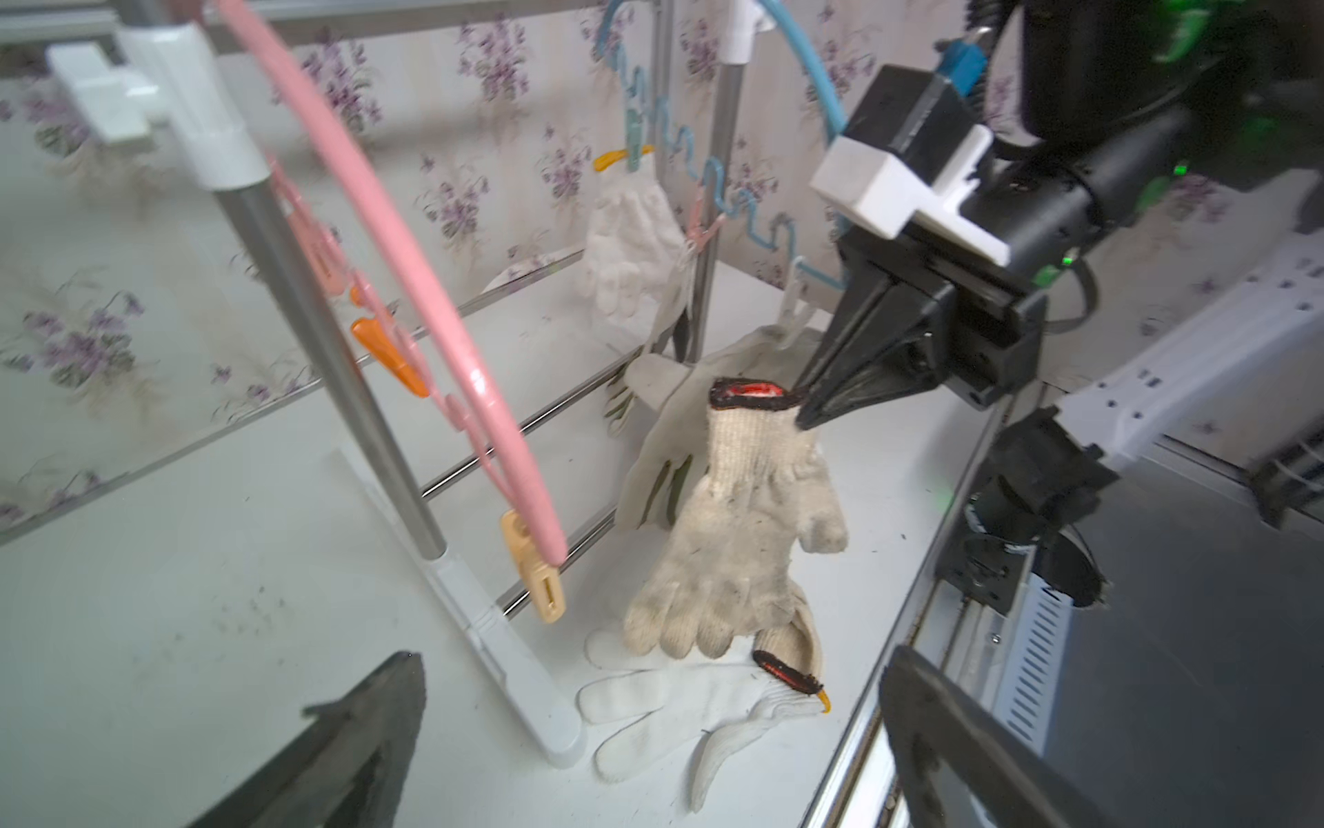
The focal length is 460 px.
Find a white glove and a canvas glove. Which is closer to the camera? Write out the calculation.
White glove: at (636, 243), depth: about 60.6 cm
Canvas glove: at (714, 593), depth: about 31.3 cm
Compare the depths: 31.3 < 60.6
Closer to the camera: canvas glove
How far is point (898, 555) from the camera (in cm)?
50.5
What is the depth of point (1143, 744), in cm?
39.8
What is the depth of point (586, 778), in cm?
36.1
